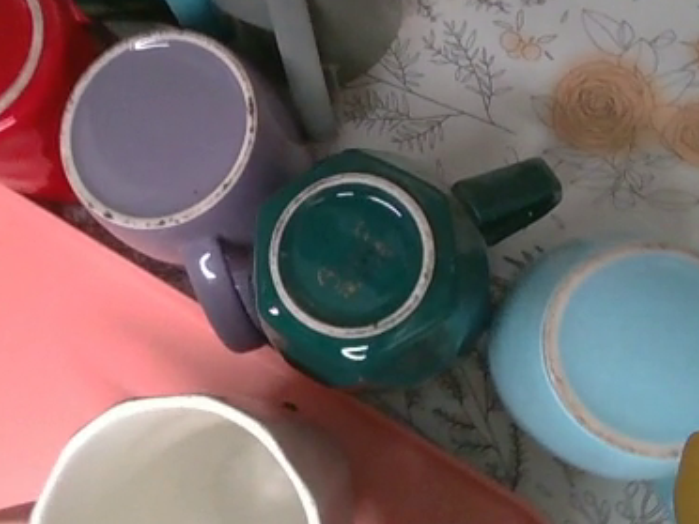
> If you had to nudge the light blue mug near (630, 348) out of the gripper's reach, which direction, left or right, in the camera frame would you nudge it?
Right
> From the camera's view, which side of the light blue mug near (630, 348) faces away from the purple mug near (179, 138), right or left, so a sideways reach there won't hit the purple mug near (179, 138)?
Right
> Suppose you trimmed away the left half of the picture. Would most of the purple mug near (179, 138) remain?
No
